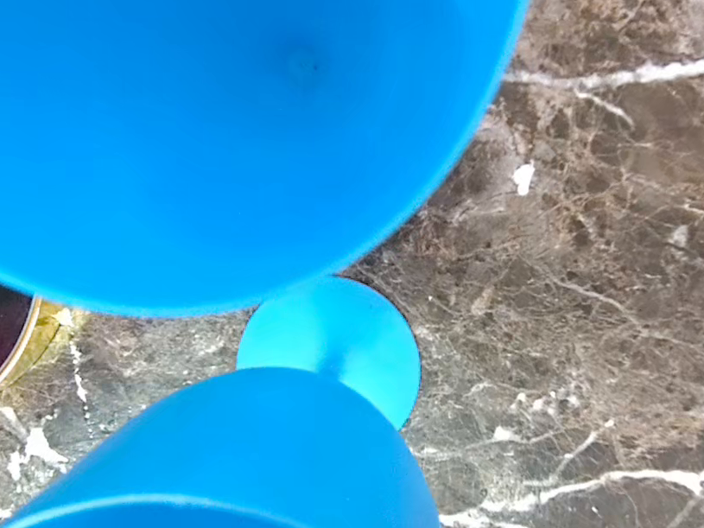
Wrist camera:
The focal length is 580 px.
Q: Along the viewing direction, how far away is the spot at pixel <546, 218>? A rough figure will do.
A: approx. 0.23m
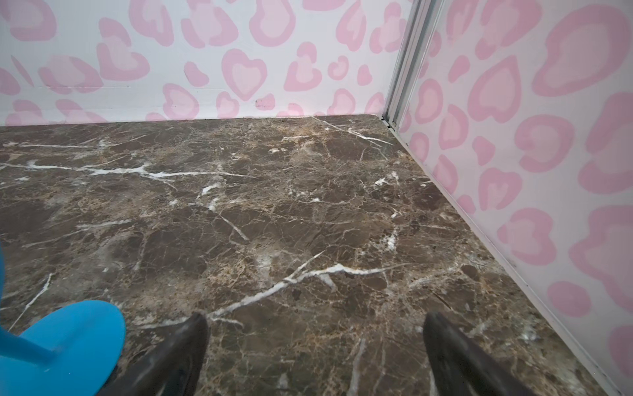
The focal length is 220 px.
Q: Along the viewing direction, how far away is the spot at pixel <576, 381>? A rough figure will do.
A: approx. 0.16m
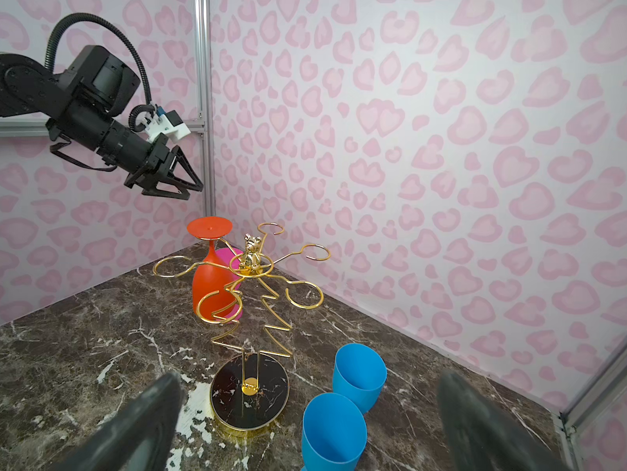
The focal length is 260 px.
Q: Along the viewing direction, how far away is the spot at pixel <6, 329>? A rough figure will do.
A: approx. 0.57m
